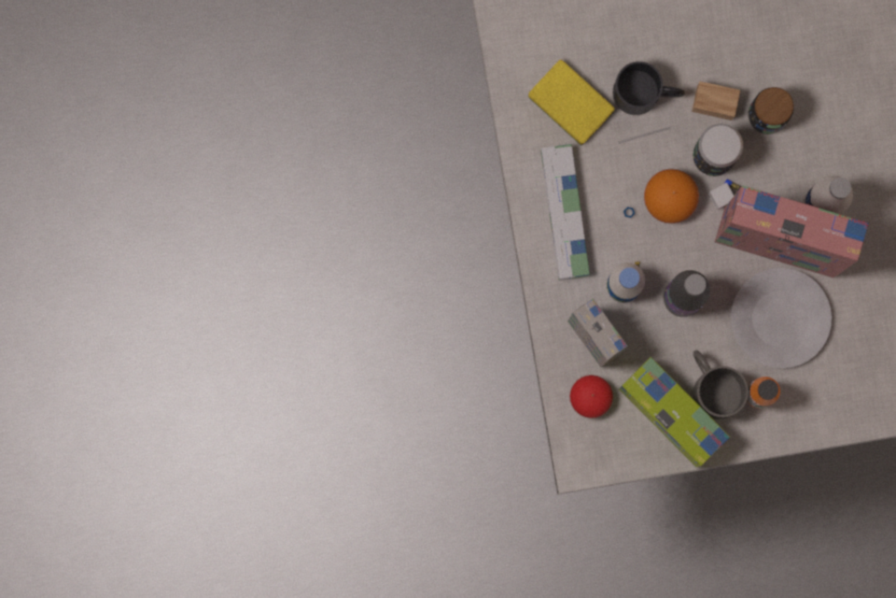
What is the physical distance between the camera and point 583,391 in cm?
479.1

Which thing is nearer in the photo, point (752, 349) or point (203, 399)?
point (752, 349)

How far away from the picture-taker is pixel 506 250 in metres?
5.61

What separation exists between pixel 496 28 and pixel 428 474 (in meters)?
1.00

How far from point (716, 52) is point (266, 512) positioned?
1.25 metres

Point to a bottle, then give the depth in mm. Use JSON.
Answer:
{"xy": [763, 392], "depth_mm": 4719}

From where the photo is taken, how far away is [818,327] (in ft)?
15.91

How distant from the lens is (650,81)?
4.89 m

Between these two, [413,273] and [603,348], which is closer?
[603,348]

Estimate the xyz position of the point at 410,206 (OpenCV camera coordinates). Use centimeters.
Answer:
(-6.7, -16.4, 561.8)

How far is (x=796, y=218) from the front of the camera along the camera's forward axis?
459.3 cm

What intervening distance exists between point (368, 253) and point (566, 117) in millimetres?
846

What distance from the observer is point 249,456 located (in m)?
5.58

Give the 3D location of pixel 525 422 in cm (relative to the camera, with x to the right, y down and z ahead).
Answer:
(13.7, 21.7, 558.7)

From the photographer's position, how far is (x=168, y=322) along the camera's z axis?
5598mm

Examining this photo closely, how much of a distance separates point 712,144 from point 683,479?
38.85 inches

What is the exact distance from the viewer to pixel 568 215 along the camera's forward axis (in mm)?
4831

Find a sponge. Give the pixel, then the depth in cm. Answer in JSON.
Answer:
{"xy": [570, 102], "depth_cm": 485.4}
